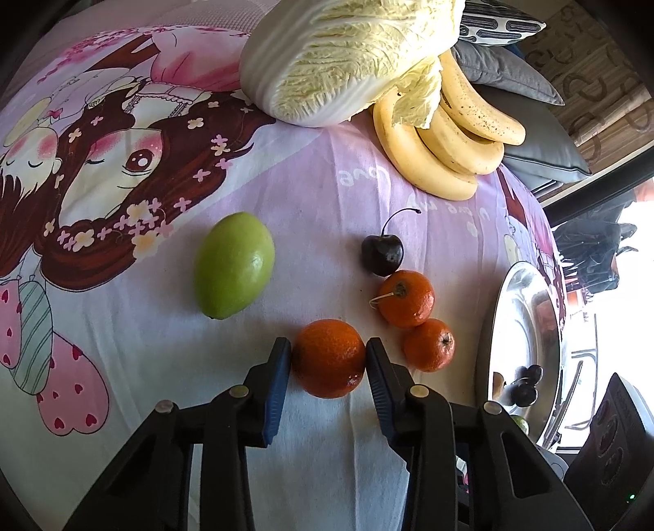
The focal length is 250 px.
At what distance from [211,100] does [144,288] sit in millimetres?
157

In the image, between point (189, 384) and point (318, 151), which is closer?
point (189, 384)

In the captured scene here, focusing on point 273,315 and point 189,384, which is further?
point 273,315

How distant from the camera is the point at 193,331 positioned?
0.376ft

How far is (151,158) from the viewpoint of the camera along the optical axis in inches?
4.79

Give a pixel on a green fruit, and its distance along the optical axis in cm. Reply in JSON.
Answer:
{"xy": [234, 266], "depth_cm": 10.6}

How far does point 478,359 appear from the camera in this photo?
185mm

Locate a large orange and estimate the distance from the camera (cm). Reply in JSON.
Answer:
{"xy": [329, 362], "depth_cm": 10.8}

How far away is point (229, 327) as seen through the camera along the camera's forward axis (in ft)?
0.404

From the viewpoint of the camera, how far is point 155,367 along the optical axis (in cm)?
10.1

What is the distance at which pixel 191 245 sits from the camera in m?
0.124

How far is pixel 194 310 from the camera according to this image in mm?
118

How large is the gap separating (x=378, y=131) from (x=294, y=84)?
8.5cm

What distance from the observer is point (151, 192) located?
119 millimetres

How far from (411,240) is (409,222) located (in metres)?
0.016

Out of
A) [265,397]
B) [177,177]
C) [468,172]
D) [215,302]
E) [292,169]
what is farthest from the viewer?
[468,172]

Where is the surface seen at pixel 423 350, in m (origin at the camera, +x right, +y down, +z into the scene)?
(0.061, 0.043, 0.145)

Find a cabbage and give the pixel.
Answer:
(348, 61)

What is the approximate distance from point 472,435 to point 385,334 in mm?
99

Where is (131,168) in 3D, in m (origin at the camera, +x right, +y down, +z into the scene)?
(-0.127, -0.073, 0.114)
